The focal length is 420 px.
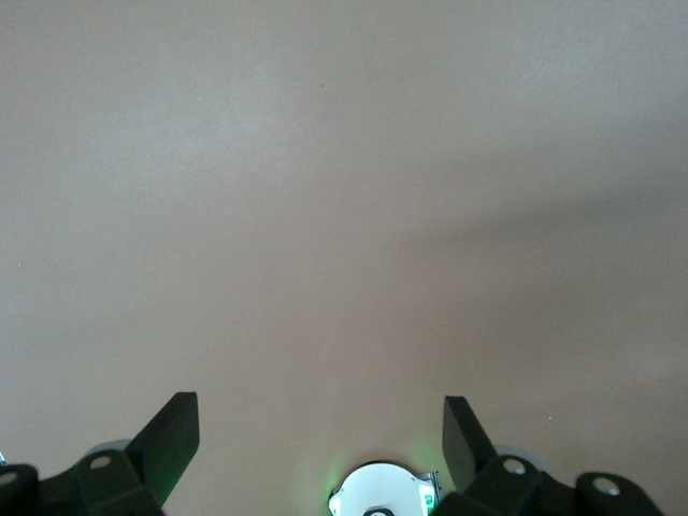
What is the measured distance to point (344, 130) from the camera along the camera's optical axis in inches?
22.36

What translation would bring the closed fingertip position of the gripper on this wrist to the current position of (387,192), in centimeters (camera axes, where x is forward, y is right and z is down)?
(42.5, 6.7, -16.1)

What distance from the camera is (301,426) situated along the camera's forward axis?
70.0cm

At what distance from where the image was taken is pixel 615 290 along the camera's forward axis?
620 millimetres

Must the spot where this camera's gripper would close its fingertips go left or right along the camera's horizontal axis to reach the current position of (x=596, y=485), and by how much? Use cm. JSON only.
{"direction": "right", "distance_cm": 6.9}

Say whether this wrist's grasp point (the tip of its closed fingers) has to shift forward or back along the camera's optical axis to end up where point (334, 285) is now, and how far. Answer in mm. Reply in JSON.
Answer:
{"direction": "forward", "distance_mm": 465}

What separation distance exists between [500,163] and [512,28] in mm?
169

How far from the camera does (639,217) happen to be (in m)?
0.590

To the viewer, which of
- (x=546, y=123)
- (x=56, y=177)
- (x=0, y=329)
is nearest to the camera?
(x=546, y=123)

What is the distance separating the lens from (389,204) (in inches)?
23.38

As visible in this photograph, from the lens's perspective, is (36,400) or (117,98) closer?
(117,98)

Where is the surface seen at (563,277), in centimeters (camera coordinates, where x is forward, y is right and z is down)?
(61.7, 32.2, 2.3)

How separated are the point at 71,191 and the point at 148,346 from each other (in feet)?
0.852

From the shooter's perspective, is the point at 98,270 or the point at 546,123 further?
the point at 98,270

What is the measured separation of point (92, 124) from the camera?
1.880 feet

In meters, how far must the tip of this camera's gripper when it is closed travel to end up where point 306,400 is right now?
0.550

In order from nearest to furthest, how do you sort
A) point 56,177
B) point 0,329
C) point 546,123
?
point 546,123 < point 56,177 < point 0,329

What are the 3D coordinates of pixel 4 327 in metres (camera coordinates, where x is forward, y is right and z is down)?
(0.661, -0.548, 0.104)

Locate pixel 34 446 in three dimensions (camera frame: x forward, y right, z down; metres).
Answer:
(0.723, -0.546, 0.322)

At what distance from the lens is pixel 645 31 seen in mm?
525

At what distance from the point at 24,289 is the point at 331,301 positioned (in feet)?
1.572

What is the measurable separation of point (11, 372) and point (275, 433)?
0.448 m

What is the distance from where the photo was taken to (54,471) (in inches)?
29.02

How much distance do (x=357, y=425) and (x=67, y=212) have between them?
559 millimetres

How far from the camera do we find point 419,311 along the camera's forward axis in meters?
0.637

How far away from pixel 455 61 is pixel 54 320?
2.337ft
